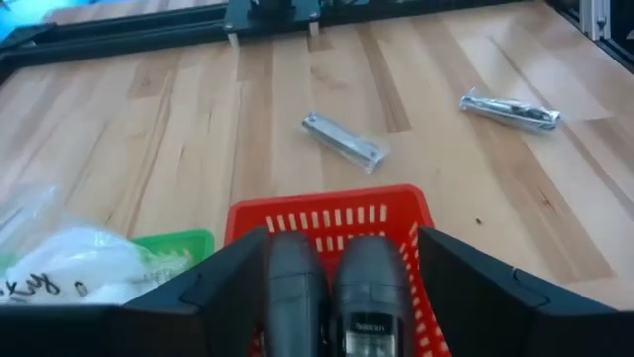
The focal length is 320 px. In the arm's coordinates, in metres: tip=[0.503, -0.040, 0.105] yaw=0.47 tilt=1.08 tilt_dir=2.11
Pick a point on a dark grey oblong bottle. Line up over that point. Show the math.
Dark grey oblong bottle: pixel (372, 310)
Spot straight below the gripper: (357, 310)
Gap right in the image: about 0.008 m
Gap up in the image: about 0.000 m
Image right, in the arm's axes = (cos(yaw), sin(yaw)) = (cos(0.47), sin(0.47)) = (0.892, 0.453)
Image up, in the arm's axes = (-sin(yaw), cos(yaw)) = (-0.453, 0.892)
Move = gap right * image right + gap up * image up = 0.008 * (0.892, 0.453) + 0.000 * (-0.453, 0.892) = (0.007, 0.004) m
New position = tip + move = (0.503, -0.040) + (0.007, 0.004) = (0.510, -0.036) m
Length of the move = sqrt(0.007^2 + 0.004^2) = 0.008 m
Lined up before moving (within 0.02 m)? 0.008 < 0.02, so yes
